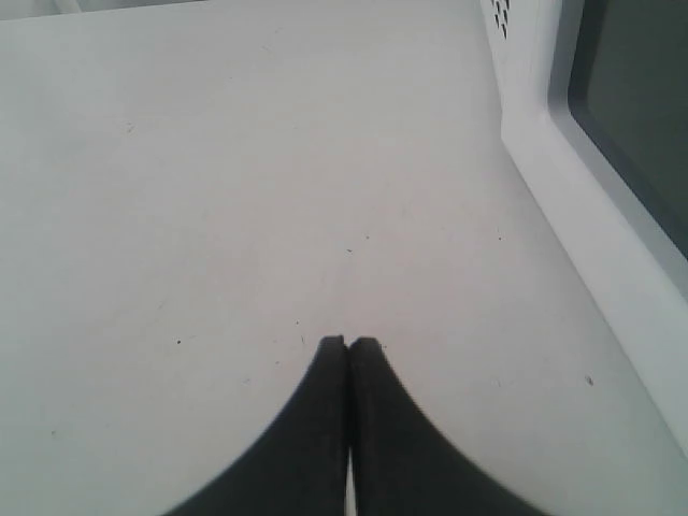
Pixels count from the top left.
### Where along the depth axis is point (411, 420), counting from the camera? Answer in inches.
3.2 inches

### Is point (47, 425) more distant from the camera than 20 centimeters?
yes

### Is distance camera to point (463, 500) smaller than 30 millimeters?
no

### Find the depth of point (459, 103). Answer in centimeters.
44.7 centimeters

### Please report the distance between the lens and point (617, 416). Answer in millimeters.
233 millimeters

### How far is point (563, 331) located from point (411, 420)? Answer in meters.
0.213 meters

